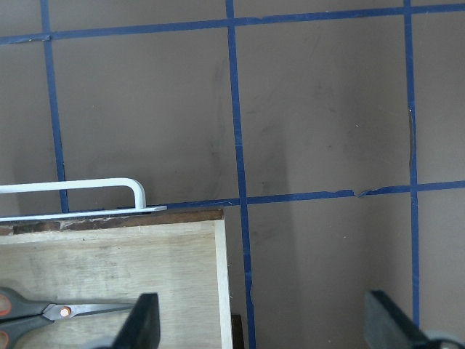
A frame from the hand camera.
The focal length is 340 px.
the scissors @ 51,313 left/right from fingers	8.0 inches left
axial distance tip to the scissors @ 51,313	7.1 inches
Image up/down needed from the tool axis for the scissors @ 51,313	down
